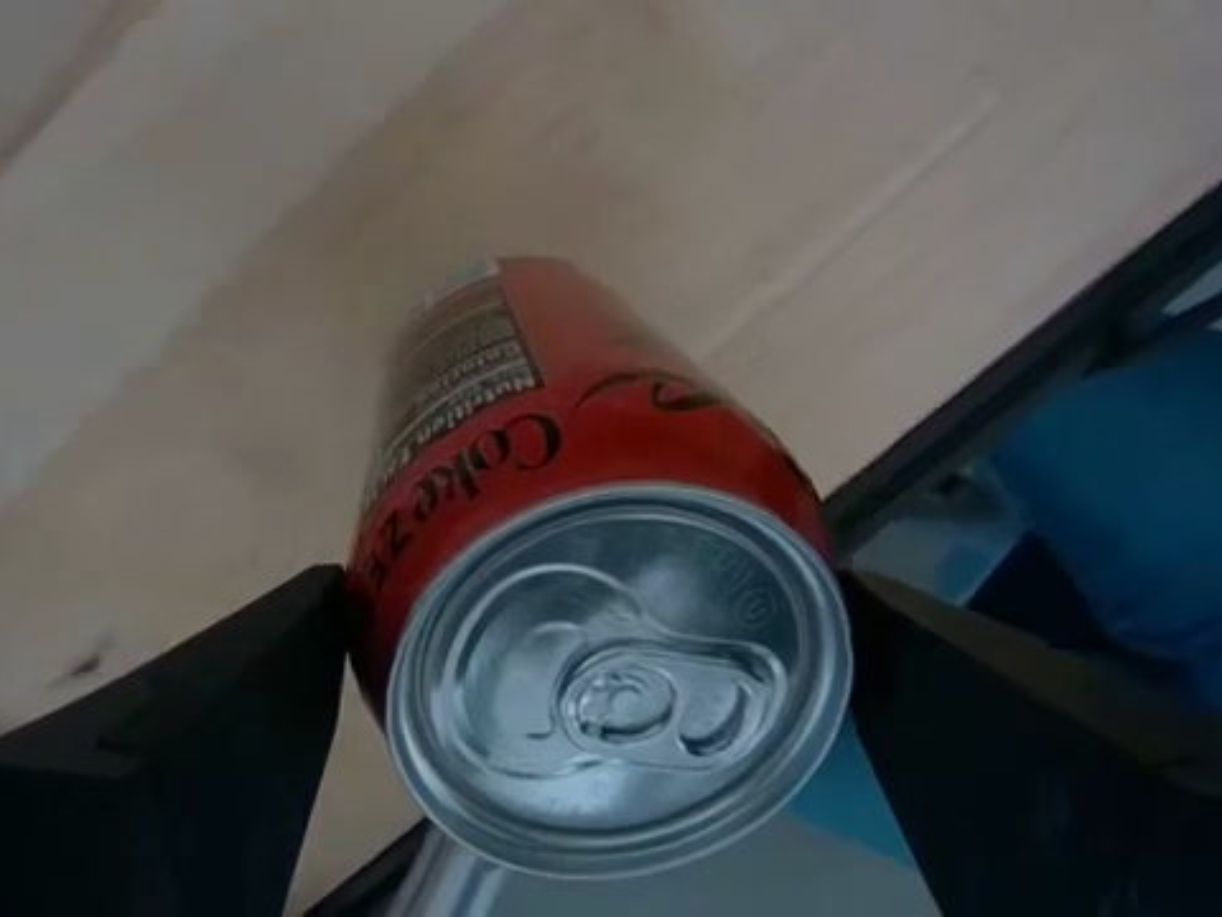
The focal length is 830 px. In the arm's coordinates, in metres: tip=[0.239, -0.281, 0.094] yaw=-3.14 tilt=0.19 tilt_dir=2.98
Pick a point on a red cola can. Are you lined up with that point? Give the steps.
Red cola can: at (579, 510)
Going straight down, the gripper lands at: (609, 610)
Gap right in the image ≈ -0.008 m
Gap up in the image ≈ 0.021 m
Image right, in the arm's axes = (cos(yaw), sin(yaw)) = (cos(-3.14), sin(-3.14)) = (-1.000, -0.002)
Image up, in the arm's axes = (-sin(yaw), cos(yaw)) = (0.002, -1.000)
Move = gap right * image right + gap up * image up = -0.008 * (-1.000, -0.002) + 0.021 * (0.002, -1.000) = (0.008, -0.021) m
Goal = tip + move = (0.239, -0.281) + (0.008, -0.021) = (0.247, -0.302) m
Distance to move = sqrt(0.008^2 + (-0.021)^2) = 0.022 m
Lined up (within 0.02 m)? 0.022 >= 0.02, so no
